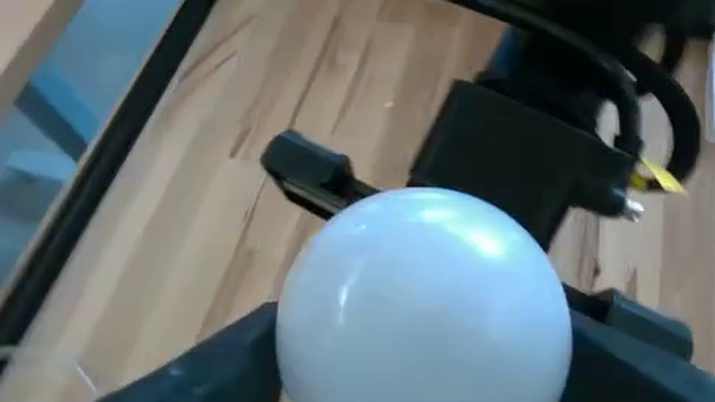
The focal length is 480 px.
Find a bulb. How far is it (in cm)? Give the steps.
Position in the image: (424, 314)
Opposite edges: (277, 337), (570, 337)
Span in pixels = 570 - 277 = 293 px
True span: about 5.5 cm
Distance from the camera = focal length * true span / span in pixels = 480 * 5.5 / 293 = 9.0 cm
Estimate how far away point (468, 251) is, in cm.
8.7
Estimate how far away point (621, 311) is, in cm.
18.0
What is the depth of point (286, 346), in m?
0.091
